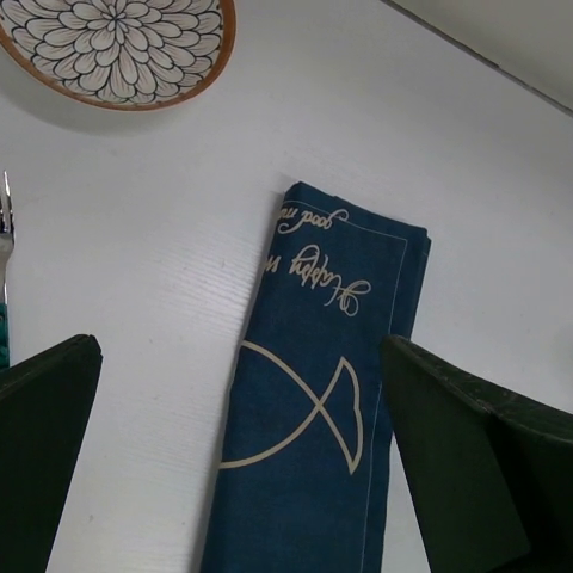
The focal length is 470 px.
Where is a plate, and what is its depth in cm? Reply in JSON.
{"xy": [116, 54], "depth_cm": 39.9}
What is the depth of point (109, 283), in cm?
37.7
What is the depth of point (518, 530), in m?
0.072
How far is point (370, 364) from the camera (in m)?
0.445
